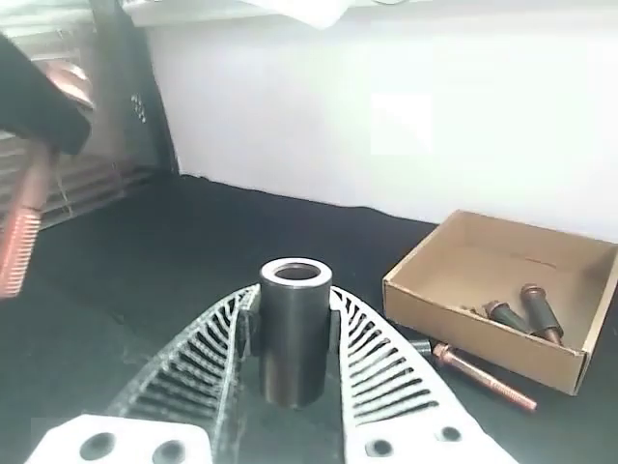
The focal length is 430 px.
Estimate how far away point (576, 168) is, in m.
0.409
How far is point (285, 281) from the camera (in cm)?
11.5
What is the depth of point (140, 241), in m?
0.560
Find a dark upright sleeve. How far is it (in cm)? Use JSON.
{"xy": [295, 333], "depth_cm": 11.8}
